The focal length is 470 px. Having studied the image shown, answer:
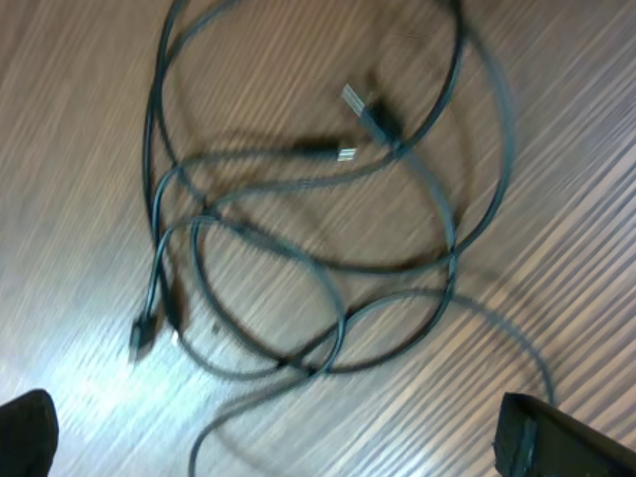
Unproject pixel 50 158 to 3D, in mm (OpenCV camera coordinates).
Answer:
(-140, -42, 234)

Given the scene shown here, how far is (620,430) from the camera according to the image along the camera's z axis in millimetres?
225

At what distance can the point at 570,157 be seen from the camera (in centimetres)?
20.2

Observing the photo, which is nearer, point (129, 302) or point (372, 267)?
point (372, 267)

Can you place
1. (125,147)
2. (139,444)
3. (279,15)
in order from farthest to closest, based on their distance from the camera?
(139,444) > (125,147) > (279,15)

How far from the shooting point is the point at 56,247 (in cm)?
24.5

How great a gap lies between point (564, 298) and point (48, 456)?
208 mm

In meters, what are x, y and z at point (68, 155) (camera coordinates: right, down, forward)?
(-0.130, -0.043, 0.232)

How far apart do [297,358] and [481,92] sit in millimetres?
151

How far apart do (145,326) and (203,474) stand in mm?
96

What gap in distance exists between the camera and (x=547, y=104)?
0.198 metres

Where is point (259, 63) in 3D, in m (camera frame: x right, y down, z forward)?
(-0.027, -0.079, 0.209)

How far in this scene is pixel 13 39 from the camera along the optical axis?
0.223 m

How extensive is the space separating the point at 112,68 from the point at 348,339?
0.577 ft

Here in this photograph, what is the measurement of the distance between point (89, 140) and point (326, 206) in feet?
0.410

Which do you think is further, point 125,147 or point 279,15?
point 125,147

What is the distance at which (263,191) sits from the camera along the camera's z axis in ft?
0.730

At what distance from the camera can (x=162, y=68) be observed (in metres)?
0.215

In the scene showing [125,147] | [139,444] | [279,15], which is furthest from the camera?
[139,444]

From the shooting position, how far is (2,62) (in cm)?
22.6

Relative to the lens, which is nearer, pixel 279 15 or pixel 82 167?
pixel 279 15

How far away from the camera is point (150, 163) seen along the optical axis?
22.7 centimetres

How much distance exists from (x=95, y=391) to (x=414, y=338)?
0.185 m
